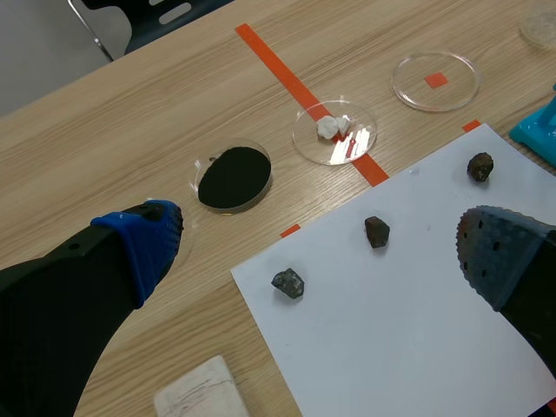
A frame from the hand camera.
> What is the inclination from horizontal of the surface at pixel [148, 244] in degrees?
89 degrees
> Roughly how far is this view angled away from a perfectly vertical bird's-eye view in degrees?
30 degrees
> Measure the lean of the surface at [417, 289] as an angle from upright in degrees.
90 degrees
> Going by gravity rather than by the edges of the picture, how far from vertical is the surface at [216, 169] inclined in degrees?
85 degrees
